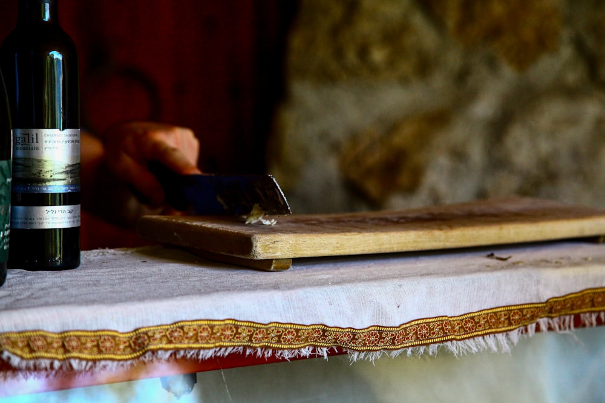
Distance of the knife located at [221, 193] relative to the bottle label located at [45, 217]? (Unit: cm)
around 25.1 cm
Would you mind estimating how wide the knife located at [221, 193] is? (Unit: cm)
around 4.9 cm
For my depth test, please say which of the knife located at [221, 193] and the bottle label located at [45, 217] is the farther object.
the knife
